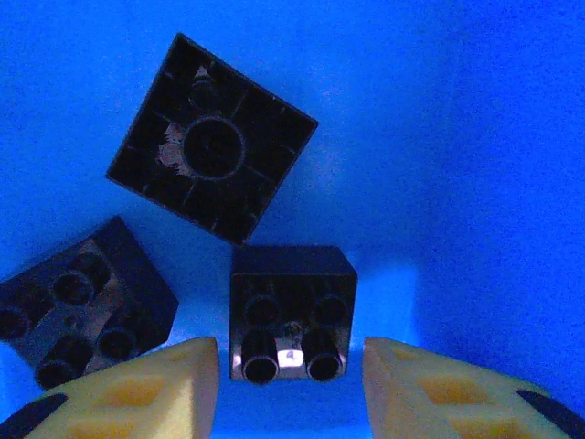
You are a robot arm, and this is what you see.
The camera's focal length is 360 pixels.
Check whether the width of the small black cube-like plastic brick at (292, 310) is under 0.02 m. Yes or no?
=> No.
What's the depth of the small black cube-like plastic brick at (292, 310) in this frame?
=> 0.092 m.
